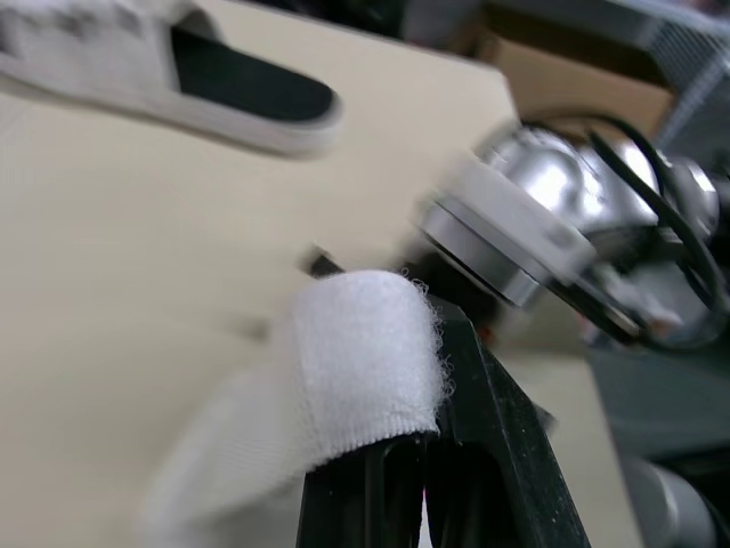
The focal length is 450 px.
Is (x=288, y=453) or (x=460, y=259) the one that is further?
(x=460, y=259)

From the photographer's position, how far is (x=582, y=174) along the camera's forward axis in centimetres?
18.9

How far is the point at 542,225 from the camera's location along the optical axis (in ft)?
0.456

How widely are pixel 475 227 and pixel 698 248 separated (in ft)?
0.345

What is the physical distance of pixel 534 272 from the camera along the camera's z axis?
0.143 m

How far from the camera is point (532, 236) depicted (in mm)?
139

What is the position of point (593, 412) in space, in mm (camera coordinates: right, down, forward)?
(124, 76, 244)

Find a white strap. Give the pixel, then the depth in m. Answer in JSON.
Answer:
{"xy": [359, 353], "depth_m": 0.061}

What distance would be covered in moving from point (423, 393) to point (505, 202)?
95mm

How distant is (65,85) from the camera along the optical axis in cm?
26.8

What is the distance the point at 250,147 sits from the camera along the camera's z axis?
309mm

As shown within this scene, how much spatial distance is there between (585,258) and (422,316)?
9.6cm

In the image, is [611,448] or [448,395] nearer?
[448,395]

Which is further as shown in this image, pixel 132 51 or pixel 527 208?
pixel 132 51

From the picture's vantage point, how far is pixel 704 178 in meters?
0.223

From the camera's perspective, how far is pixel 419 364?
6.2 centimetres

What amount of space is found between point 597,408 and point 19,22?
0.383 metres

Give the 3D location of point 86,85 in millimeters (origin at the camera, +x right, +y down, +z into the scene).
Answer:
(-170, -114, 268)
